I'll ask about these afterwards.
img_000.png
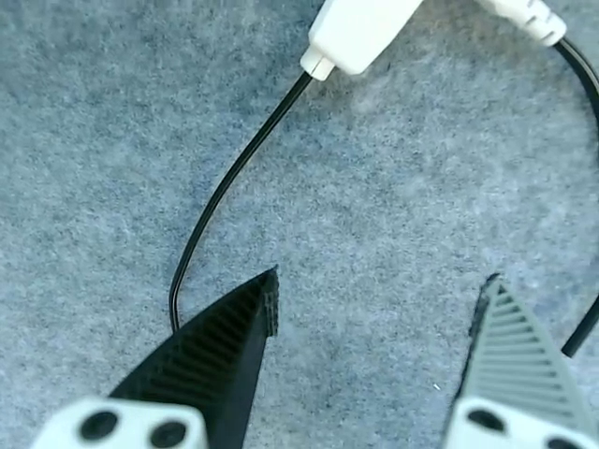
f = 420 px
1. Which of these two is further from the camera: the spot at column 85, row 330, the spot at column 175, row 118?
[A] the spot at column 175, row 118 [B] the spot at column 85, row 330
[B]
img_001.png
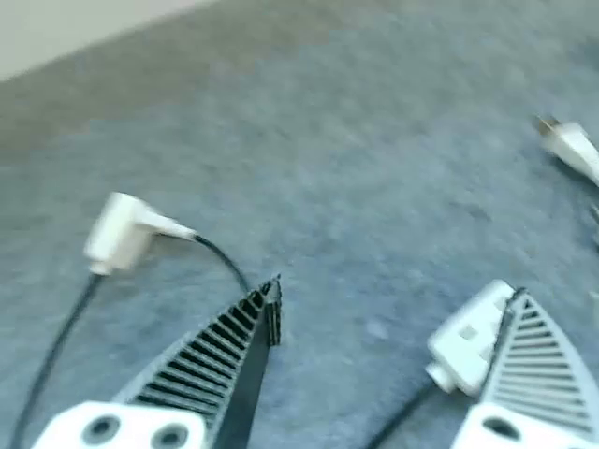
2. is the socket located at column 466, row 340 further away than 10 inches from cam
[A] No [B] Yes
[A]
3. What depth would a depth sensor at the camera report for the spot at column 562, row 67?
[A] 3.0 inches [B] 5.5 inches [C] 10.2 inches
[C]
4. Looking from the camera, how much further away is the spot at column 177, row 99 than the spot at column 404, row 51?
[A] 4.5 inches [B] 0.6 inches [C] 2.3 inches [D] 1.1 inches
[C]
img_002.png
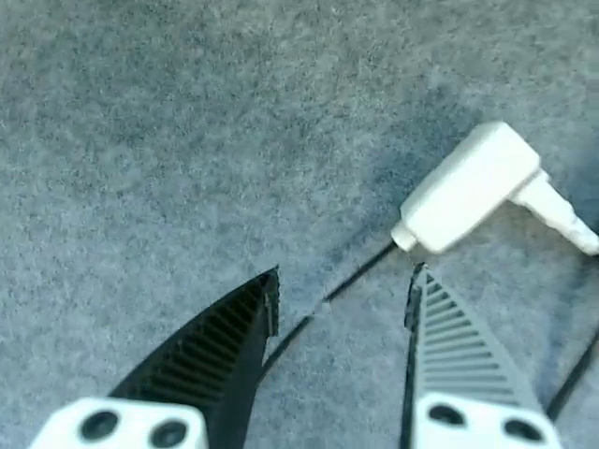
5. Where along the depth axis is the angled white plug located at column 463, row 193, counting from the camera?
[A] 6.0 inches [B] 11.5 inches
[A]
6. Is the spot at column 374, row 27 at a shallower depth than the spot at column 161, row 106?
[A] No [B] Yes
[B]
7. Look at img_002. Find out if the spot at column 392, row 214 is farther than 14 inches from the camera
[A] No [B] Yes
[A]
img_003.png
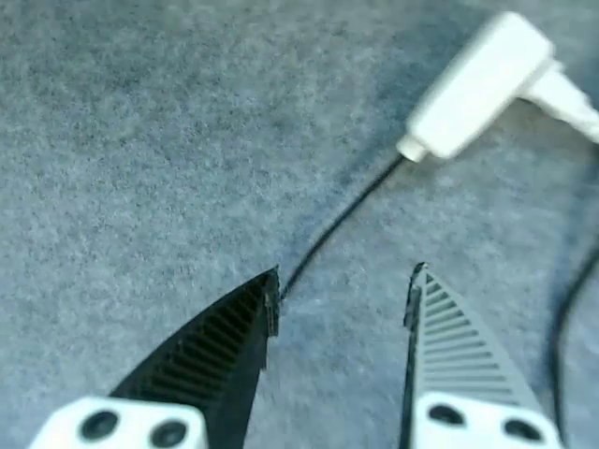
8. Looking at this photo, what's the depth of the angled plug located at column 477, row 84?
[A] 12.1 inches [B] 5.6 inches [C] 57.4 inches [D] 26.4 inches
[B]
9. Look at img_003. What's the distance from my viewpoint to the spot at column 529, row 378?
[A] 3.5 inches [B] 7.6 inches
[B]
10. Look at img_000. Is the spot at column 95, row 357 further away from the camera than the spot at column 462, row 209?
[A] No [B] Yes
[B]
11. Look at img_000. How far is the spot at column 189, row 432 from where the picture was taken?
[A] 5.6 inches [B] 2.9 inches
[B]
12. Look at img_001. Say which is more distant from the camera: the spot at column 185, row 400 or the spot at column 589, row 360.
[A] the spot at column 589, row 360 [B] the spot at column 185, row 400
[A]
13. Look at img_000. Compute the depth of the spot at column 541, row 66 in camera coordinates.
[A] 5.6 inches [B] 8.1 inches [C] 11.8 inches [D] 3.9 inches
[A]
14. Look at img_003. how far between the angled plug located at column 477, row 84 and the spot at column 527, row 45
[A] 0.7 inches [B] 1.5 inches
[A]
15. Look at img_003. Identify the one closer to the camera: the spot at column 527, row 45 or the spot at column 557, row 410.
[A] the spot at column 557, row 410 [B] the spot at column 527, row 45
[B]
